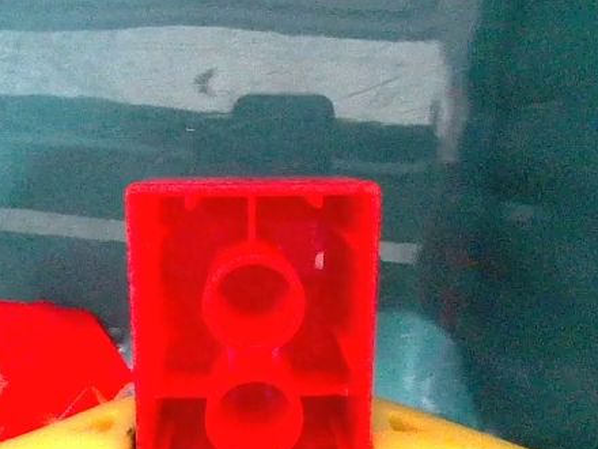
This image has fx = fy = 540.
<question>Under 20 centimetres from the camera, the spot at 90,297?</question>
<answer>yes</answer>
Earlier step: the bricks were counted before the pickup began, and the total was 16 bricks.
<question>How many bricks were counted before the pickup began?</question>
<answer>The count before the pickup was 16 bricks.</answer>
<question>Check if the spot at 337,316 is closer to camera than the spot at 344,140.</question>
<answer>yes</answer>
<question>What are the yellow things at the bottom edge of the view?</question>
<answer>Gripper fingers</answer>
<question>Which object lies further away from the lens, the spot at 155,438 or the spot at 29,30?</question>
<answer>the spot at 29,30</answer>
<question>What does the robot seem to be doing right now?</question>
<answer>It seems to be holding a red toy brick in its gripper, perhaps to move it somewhere.</answer>
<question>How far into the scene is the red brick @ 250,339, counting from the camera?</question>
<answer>roughly 7.5 centimetres</answer>
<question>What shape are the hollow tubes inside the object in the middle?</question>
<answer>Round, like cylinders</answer>
